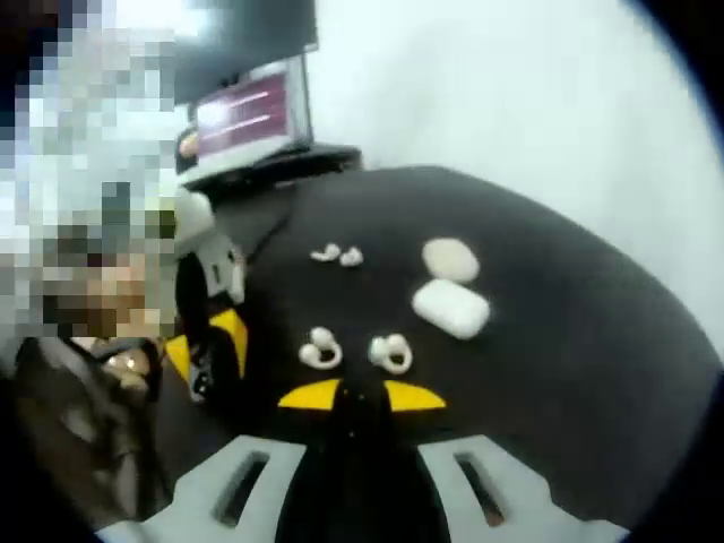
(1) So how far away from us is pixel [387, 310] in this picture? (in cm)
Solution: 19.6 centimetres from the camera.
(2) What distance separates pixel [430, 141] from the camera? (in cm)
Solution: I'd say 68.9 centimetres.
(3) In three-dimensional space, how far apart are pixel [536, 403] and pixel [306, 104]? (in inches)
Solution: They're about 83.6 inches apart.
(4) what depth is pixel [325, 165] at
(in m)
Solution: Approximately 1.135 metres.
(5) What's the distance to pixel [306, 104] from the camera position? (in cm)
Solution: Looks like 155.1 centimetres.
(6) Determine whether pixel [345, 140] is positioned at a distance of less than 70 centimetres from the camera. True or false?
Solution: False.
